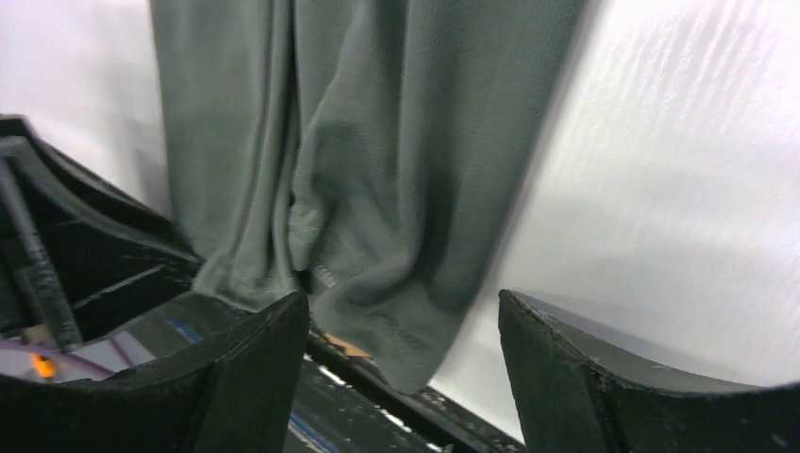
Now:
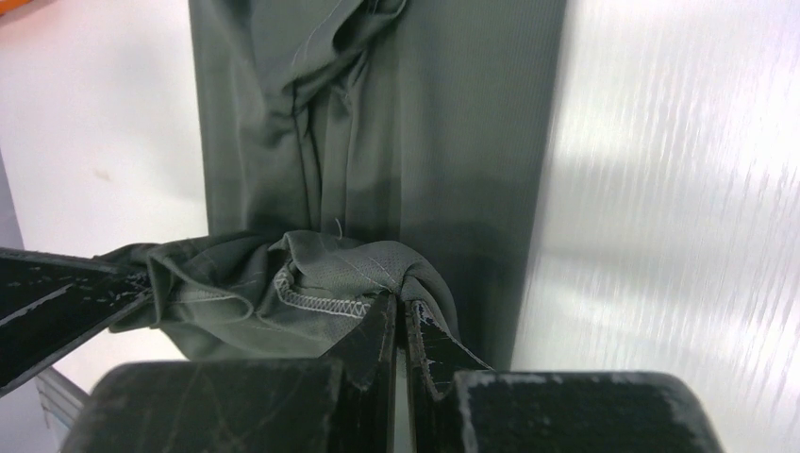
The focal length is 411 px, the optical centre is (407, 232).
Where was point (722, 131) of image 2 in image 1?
out of view
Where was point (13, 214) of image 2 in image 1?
out of view
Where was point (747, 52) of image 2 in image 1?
out of view
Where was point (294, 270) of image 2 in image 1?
moved
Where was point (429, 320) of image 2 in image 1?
on the gripper
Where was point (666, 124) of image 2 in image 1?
out of view
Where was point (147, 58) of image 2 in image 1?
out of view
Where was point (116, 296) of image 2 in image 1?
moved
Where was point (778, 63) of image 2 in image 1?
out of view
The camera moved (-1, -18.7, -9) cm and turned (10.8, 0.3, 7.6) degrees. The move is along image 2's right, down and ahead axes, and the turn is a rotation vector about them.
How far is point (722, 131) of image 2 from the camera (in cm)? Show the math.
In image 1: out of view, so can't triangulate
Estimated depth ≈ 12.9 cm
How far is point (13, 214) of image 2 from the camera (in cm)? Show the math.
In image 1: out of view, so can't triangulate
Estimated depth ≈ 48.0 cm
